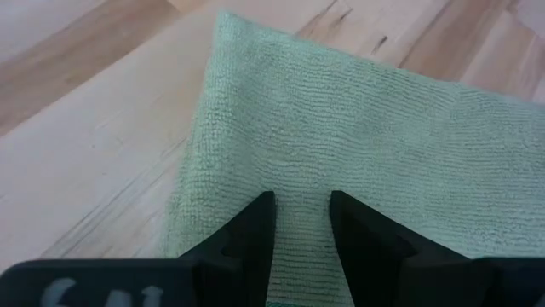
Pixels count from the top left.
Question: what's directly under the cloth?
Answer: a wooden surface

Question: What depth does the camera see the folded light green towel seen at [358, 128] at? Use a full sentence.
Answer: The range from the camera to the folded light green towel seen at [358, 128] is 12.6 centimeters.

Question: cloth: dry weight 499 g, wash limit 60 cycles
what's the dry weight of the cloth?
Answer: 499 g

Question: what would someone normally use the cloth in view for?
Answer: It's normally used for wiping or drying things.

Question: What's the range from the camera to the light wooden tabletop seen at [94, 137]? Use a full sentence.
Answer: Along the camera's viewing axis, the light wooden tabletop seen at [94, 137] is 10.5 centimeters out.

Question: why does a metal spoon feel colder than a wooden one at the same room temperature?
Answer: Metal conducts heat away from your hand faster than wood does.

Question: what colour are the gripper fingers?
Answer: The gripper fingers are black.

